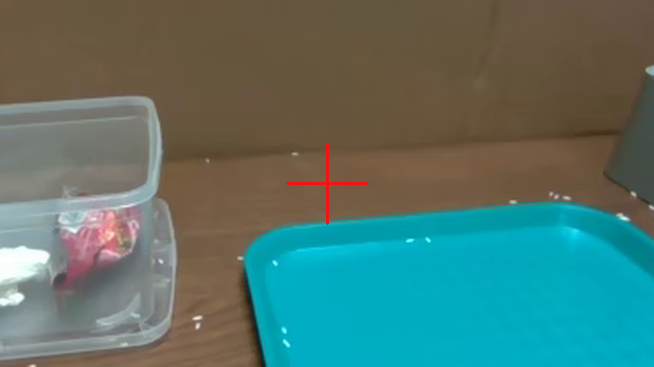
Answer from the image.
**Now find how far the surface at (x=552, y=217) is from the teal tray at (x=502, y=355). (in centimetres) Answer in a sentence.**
From the teal tray at (x=502, y=355) to the surface at (x=552, y=217) it is 18.1 cm.

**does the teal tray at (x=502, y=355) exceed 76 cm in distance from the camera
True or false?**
False.

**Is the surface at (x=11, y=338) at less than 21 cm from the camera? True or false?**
False.

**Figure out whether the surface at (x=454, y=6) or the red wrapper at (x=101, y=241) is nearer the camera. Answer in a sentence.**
Out of the red wrapper at (x=101, y=241) and the surface at (x=454, y=6), closest to the camera is the red wrapper at (x=101, y=241).

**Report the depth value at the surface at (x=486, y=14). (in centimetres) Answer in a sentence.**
The surface at (x=486, y=14) lies at roughly 61.4 cm from the camera.

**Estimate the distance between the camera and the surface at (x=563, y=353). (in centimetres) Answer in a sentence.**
Seen from the camera, the surface at (x=563, y=353) lies at a depth of 36.1 cm.

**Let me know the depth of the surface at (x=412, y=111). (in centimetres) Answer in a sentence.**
The distance from the camera to the surface at (x=412, y=111) is 64.0 cm.

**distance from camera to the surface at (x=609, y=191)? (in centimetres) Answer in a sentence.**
The surface at (x=609, y=191) is at a depth of 57.2 cm.

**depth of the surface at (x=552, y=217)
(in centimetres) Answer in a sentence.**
Measured from the camera, the surface at (x=552, y=217) is 50.0 cm away.

